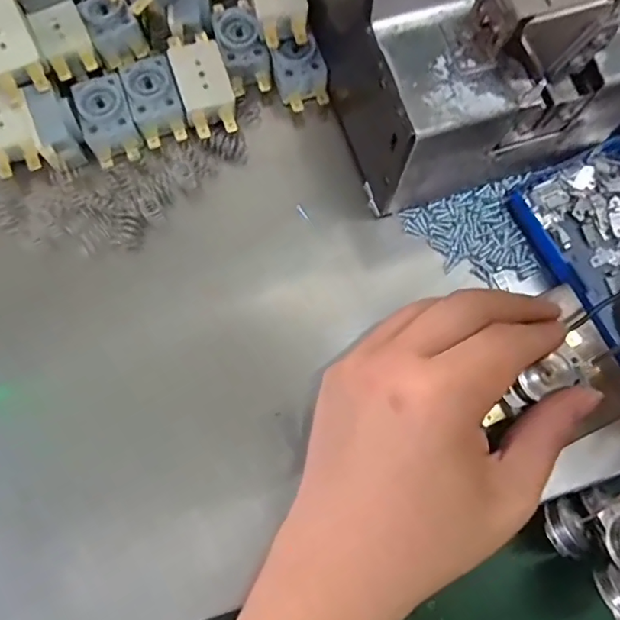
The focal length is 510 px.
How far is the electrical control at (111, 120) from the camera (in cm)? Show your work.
Opposite edges: (81, 82), (112, 166)
Actual span: about 4.8 cm
Apparent span = sqrt((112 - 81)^2 + (166 - 82)^2) = 90 px
Depth = focal length * actual span / apparent span = 510 * 4.8 / 90 = 27.2 cm
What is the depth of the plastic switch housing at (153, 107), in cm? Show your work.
Opposite edges: (152, 56), (178, 141)
Actual span: about 4.8 cm
Apparent span = sqrt((178 - 152)^2 + (141 - 56)^2) = 89 px
Depth = focal length * actual span / apparent span = 510 * 4.8 / 89 = 27.5 cm
